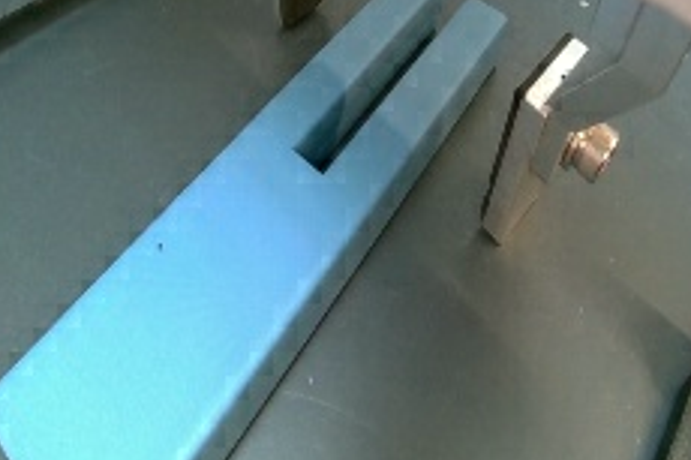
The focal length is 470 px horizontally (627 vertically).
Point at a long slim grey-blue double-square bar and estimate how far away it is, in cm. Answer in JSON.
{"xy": [124, 413], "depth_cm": 9.0}
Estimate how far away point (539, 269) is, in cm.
12.6
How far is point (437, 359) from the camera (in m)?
0.113
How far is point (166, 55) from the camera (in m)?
0.162
